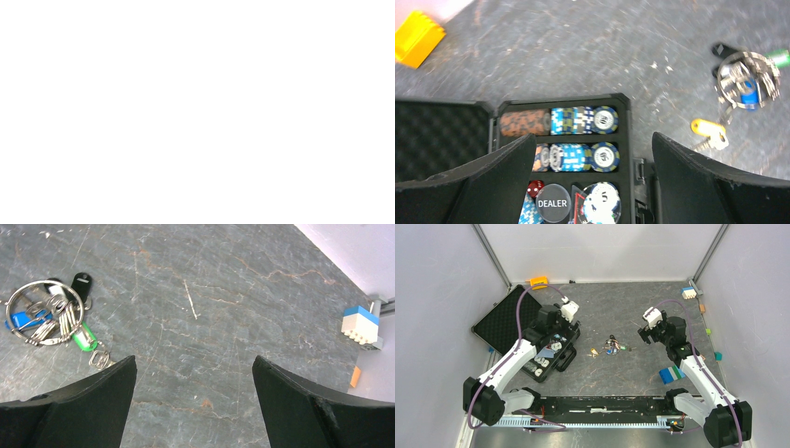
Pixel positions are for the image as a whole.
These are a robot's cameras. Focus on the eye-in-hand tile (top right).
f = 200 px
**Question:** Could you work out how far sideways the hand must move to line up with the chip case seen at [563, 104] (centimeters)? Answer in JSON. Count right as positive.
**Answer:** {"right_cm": -4.5}

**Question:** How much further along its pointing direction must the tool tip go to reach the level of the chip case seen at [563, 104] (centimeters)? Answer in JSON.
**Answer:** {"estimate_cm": 11.7}

